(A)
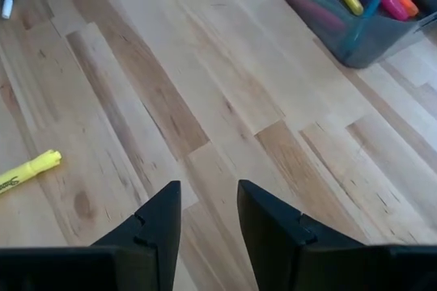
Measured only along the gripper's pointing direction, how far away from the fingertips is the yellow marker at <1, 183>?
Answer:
I'd say 0.144 metres.
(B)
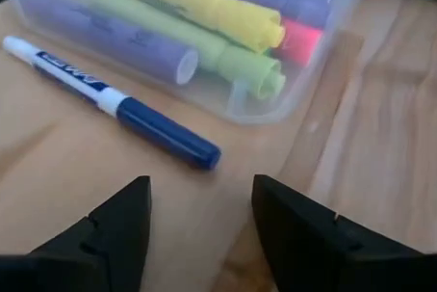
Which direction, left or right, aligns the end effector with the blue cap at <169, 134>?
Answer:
Left.
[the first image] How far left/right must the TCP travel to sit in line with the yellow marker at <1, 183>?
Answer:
It comes to 0.206 metres left.
